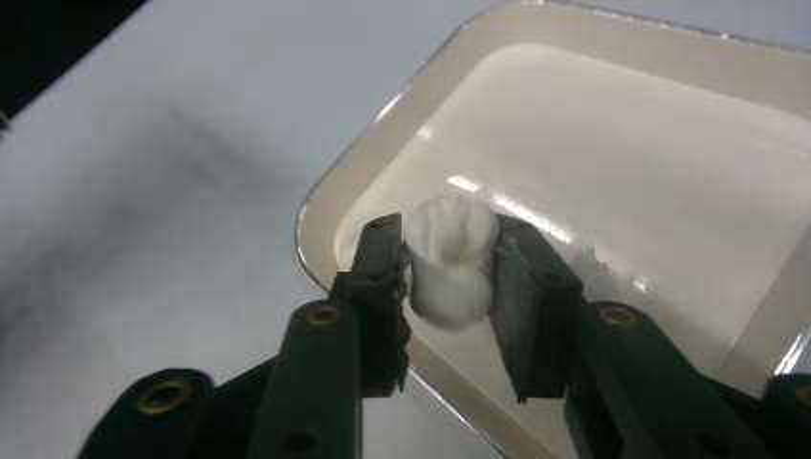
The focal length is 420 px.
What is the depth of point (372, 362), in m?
0.076
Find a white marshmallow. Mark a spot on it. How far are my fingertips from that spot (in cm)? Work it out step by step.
Where the fingertips would meet: at (437, 253), depth: about 11.2 cm
White marshmallow: at (450, 278), depth: about 9.1 cm
Ahead = object depth - fingertip depth = 9.1 - 11.2 = -2.1 cm
Right of the fingertips: about 0.1 cm
Down from the fingertips: about 0.4 cm
Distance = sqrt(ahead^2 + right^2 + down^2) = sqrt((-2.1)^2 + 0.1^2 + 0.4^2) = 2.1 cm
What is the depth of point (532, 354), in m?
0.075
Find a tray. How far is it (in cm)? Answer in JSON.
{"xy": [383, 123], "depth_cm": 17.6}
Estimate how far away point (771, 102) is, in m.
0.137
